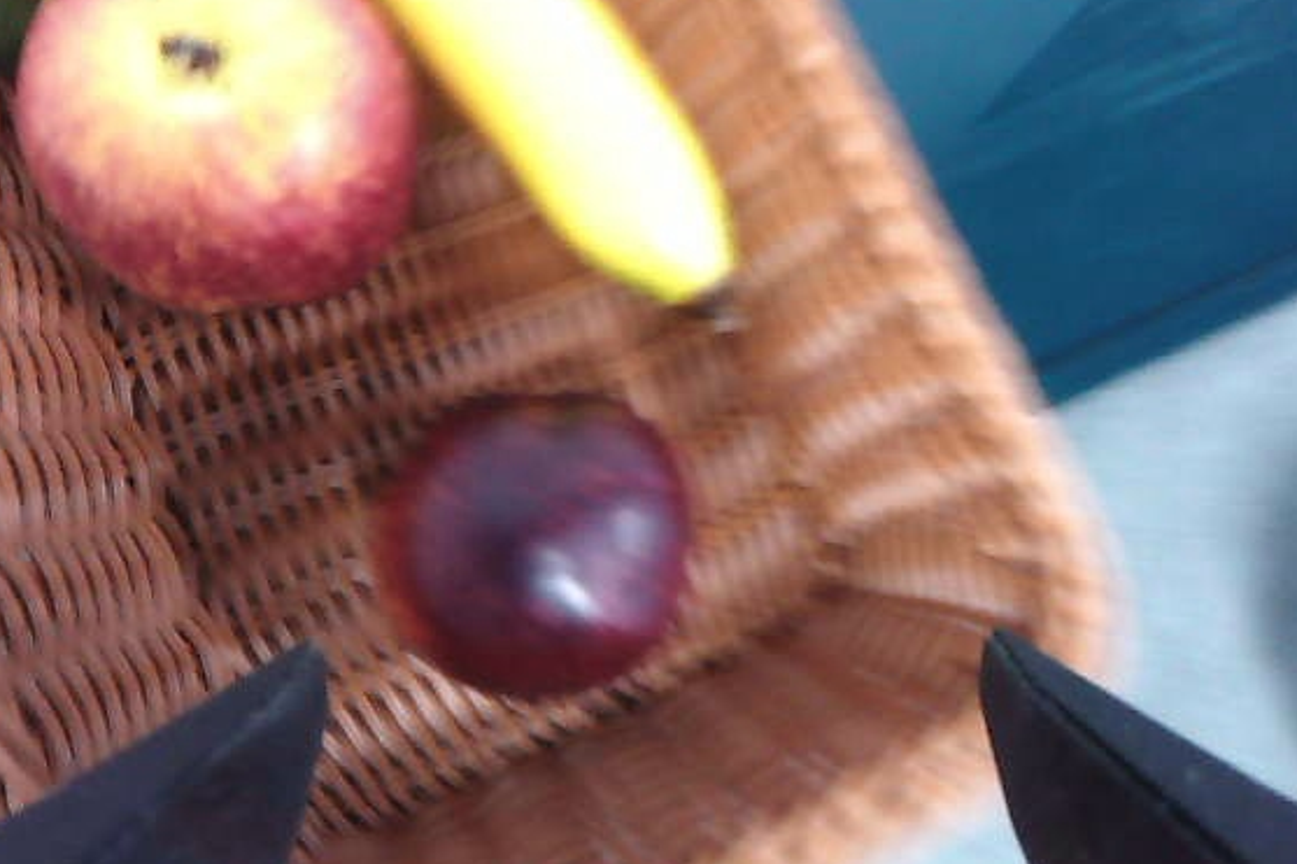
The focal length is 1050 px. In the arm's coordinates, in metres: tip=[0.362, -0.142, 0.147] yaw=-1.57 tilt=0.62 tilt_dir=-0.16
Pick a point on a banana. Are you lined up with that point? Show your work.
Banana: pixel (513, 64)
Spot straight below the gripper: (625, 675)
Error right in the picture ≈ -0.023 m
Error up in the picture ≈ 0.122 m
Picture right, in the arm's axes = (cos(yaw), sin(yaw)) = (cos(-1.57), sin(-1.57)) = (0.001, -1.000)
Picture up, in the arm's axes = (-sin(yaw), cos(yaw)) = (1.000, 0.001)
Move = error right × picture right + error up × picture up = -0.023 × (0.001, -1.000) + 0.122 × (1.000, 0.001) = (0.122, 0.023) m
Goal = tip + move = (0.362, -0.142) + (0.122, 0.023) = (0.484, -0.119) m
Length of the move = √(0.122² + 0.023²) = 0.124 m
Lined up (within 0.02 m)? 0.124 ≥ 0.02, so no
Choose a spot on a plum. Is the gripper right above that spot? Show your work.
Plum: pixel (536, 539)
Spot straight below the gripper: (625, 675)
Error right in the picture ≈ -0.016 m
Error up in the picture ≈ 0.022 m
Picture right, in the arm's axes = (cos(yaw), sin(yaw)) = (cos(-1.57), sin(-1.57)) = (0.001, -1.000)
Picture up, in the arm's axes = (-sin(yaw), cos(yaw)) = (1.000, 0.001)
Move = error right × picture right + error up × picture up = -0.016 × (0.001, -1.000) + 0.022 × (1.000, 0.001) = (0.022, 0.016) m
Goal = tip + move = (0.362, -0.142) + (0.022, 0.016) = (0.384, -0.126) m
Length of the move = √(0.022² + 0.016²) = 0.027 m
Lined up (within 0.02 m)? 0.027 ≥ 0.02, so no
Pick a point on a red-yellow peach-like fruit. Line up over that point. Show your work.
Red-yellow peach-like fruit: pixel (217, 112)
Spot straight below the gripper: (625, 675)
Error right in the picture ≈ -0.070 m
Error up in the picture ≈ 0.091 m
Picture right, in the arm's axes = (cos(yaw), sin(yaw)) = (cos(-1.57), sin(-1.57)) = (0.001, -1.000)
Picture up, in the arm's axes = (-sin(yaw), cos(yaw)) = (1.000, 0.001)
Move = error right × picture right + error up × picture up = -0.070 × (0.001, -1.000) + 0.091 × (1.000, 0.001) = (0.091, 0.070) m
Goal = tip + move = (0.362, -0.142) + (0.091, 0.070) = (0.453, -0.072) m
Length of the move = √(0.091² + 0.070²) = 0.115 m
Lined up before moving (within 0.02 m)? 0.115 ≥ 0.02, so no
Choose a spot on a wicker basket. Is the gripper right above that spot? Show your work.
Wicker basket: pixel (874, 438)
Spot straight below the gripper: (625, 675)
Error right in the picture ≈ 0.056 m
Error up in the picture ≈ 0.050 m
Picture right, in the arm's axes = (cos(yaw), sin(yaw)) = (cos(-1.57), sin(-1.57)) = (0.001, -1.000)
Picture up, in the arm's axes = (-sin(yaw), cos(yaw)) = (1.000, 0.001)
Move = error right × picture right + error up × picture up = 0.056 × (0.001, -1.000) + 0.050 × (1.000, 0.001) = (0.050, -0.056) m
Goal = tip + move = (0.362, -0.142) + (0.050, -0.056) = (0.412, -0.198) m
Length of the move = √(0.050² + (-0.056)²) = 0.075 m
Lined up (within 0.02 m)? 0.075 ≥ 0.02, so no
